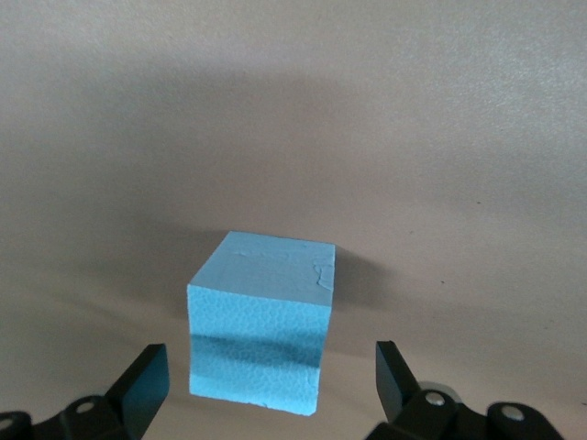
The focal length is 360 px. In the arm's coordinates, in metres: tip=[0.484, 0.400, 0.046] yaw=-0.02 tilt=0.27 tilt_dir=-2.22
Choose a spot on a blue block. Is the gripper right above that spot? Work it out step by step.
Blue block: at (260, 335)
Where the gripper would land: (272, 350)
Offset right in the picture ≈ -0.001 m
Offset up in the picture ≈ 0.018 m
Picture right, in the arm's axes = (cos(yaw), sin(yaw)) = (cos(-0.02), sin(-0.02)) = (1.000, -0.020)
Picture up, in the arm's axes = (-sin(yaw), cos(yaw)) = (0.020, 1.000)
Move = offset right × picture right + offset up × picture up = -0.001 × (1.000, -0.020) + 0.018 × (0.020, 1.000) = (-0.001, 0.018) m
Target = tip + move = (0.484, 0.400) + (-0.001, 0.018) = (0.483, 0.418) m
Length of the move = √((-0.001)² + 0.018²) = 0.018 m
Lined up (within 0.02 m)? 0.018 < 0.02, so yes
